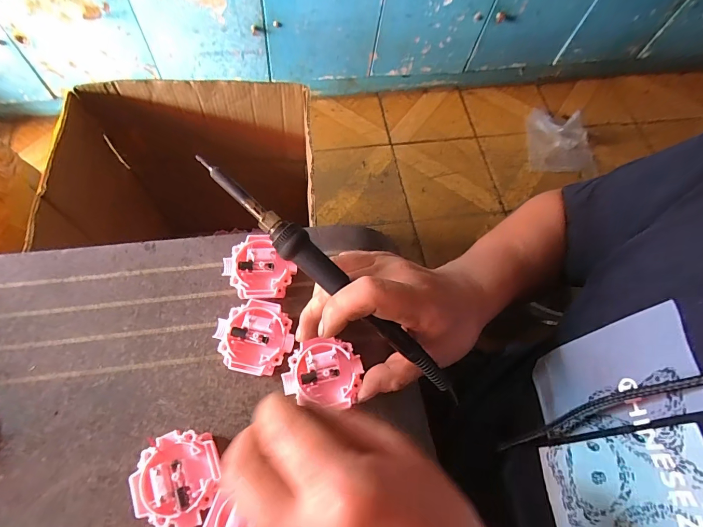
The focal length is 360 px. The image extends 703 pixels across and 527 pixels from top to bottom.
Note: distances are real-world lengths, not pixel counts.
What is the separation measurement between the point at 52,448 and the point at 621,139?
172.2 centimetres

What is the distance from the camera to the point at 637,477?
216 millimetres

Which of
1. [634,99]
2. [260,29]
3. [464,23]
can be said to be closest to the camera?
[260,29]

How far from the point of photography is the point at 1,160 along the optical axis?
0.595 meters

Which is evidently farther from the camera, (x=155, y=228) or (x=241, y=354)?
(x=155, y=228)

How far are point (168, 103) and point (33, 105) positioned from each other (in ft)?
2.798

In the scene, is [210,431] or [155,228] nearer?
[210,431]

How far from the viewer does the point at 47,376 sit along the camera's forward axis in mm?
239

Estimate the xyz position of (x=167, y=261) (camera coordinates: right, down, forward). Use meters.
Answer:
(-0.151, -0.001, 0.283)

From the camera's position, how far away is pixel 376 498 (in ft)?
0.428

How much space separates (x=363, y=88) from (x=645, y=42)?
103.5 cm

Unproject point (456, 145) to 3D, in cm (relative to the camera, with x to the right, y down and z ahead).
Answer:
(35.4, -40.3, 127.5)

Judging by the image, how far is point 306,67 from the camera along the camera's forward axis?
3.806 ft

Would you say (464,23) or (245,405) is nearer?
(245,405)

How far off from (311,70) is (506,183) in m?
0.730

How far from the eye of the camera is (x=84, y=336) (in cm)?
25.2

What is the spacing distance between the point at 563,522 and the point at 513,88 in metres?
1.515

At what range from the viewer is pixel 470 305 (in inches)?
10.24

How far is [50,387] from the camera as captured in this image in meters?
0.236

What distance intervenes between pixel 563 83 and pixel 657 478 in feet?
5.413

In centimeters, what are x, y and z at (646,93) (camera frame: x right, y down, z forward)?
(115.0, -66.3, 151.2)

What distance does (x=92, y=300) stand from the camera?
0.264 m

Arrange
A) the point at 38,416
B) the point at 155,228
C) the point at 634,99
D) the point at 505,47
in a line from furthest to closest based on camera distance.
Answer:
the point at 634,99
the point at 505,47
the point at 155,228
the point at 38,416
